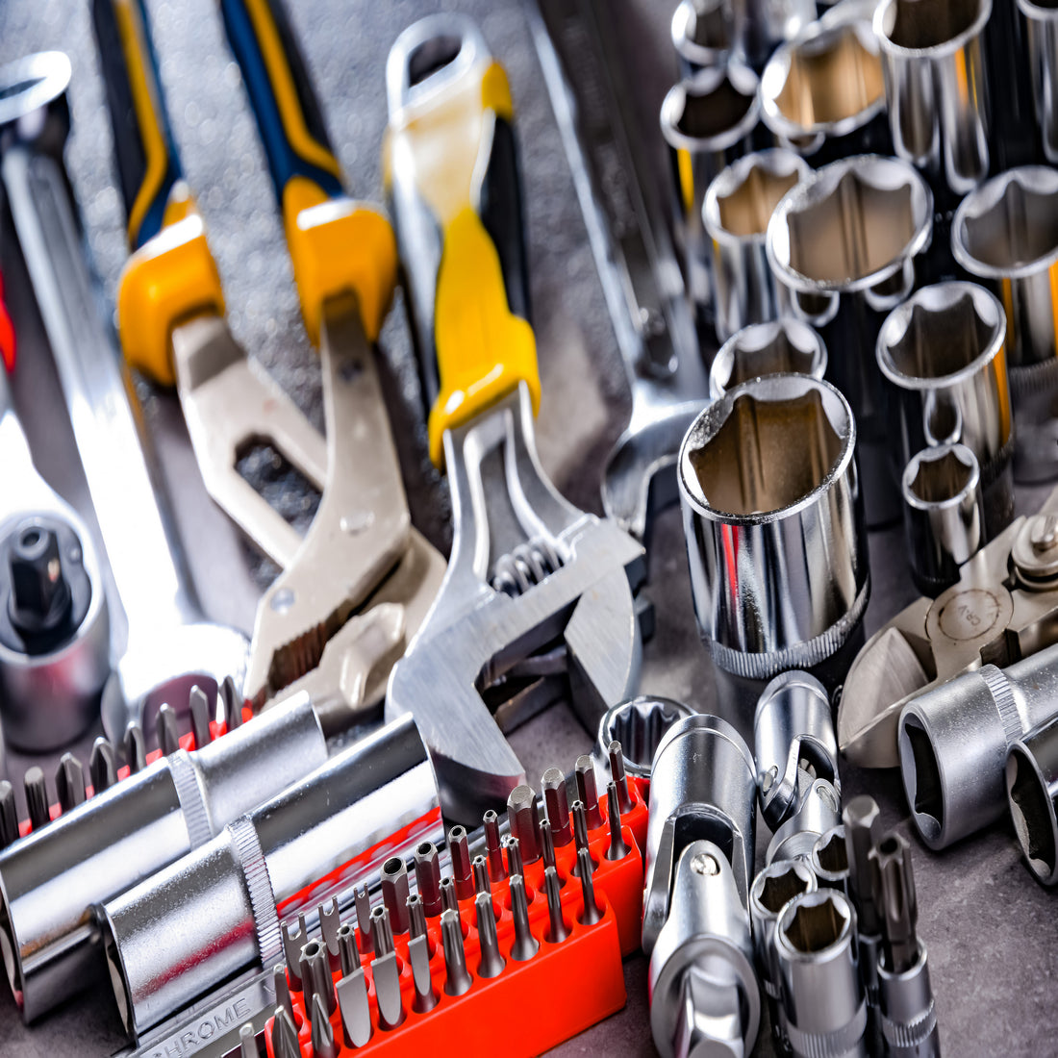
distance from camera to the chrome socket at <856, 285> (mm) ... 576
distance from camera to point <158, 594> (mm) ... 616
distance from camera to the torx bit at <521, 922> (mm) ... 529
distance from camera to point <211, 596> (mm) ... 623
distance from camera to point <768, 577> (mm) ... 546
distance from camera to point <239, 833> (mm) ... 546
